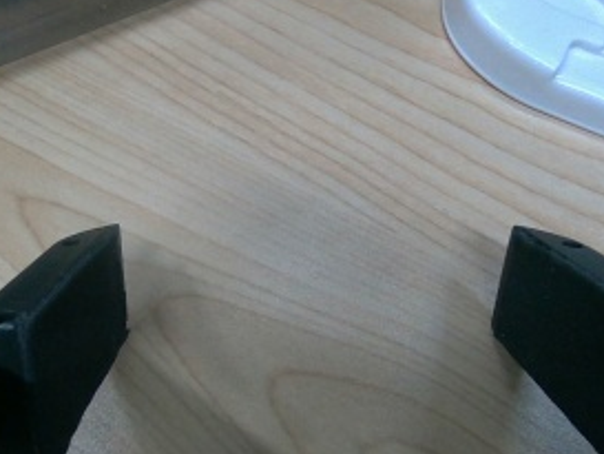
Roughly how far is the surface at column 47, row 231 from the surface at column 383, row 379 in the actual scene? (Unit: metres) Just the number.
0.083
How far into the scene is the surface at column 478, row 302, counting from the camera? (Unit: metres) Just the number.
0.107
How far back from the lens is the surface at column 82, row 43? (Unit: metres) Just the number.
0.141
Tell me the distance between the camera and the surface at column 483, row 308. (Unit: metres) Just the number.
0.106
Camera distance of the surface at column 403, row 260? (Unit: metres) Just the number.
0.111
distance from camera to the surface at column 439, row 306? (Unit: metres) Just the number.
0.106
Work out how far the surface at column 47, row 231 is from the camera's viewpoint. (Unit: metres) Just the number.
0.110
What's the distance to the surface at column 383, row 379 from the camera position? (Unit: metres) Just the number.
0.098
